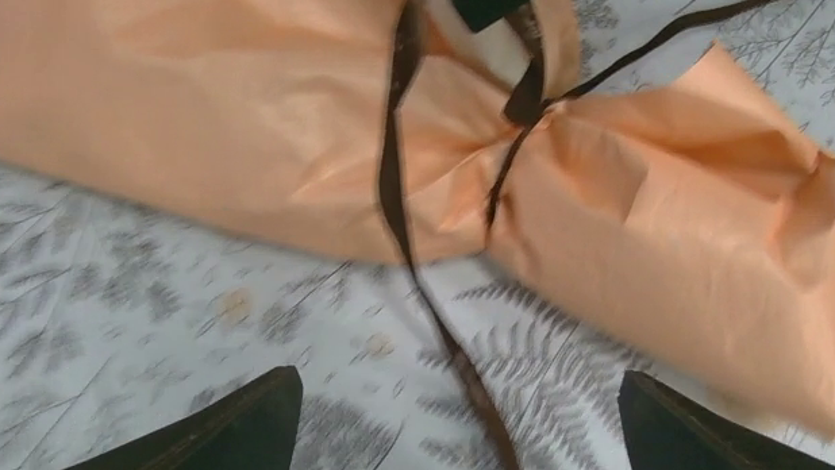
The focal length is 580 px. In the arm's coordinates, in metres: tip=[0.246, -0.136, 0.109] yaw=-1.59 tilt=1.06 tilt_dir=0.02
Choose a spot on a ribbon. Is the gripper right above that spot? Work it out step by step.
Ribbon: pixel (526, 106)
Going straight down, the gripper lands at: (484, 395)
Gap right in the image ~ 0.019 m
Gap up in the image ~ 0.104 m
Image right, in the arm's axes = (cos(yaw), sin(yaw)) = (cos(-1.59), sin(-1.59)) = (-0.019, -1.000)
Image up, in the arm's axes = (-sin(yaw), cos(yaw)) = (1.000, -0.019)
Move = gap right * image right + gap up * image up = 0.019 * (-0.019, -1.000) + 0.104 * (1.000, -0.019) = (0.104, -0.021) m
Goal = tip + move = (0.246, -0.136) + (0.104, -0.021) = (0.350, -0.157) m
Length of the move = sqrt(0.104**2 + (-0.021)**2) = 0.106 m
Lined up (within 0.02 m)? 0.106 >= 0.02, so no
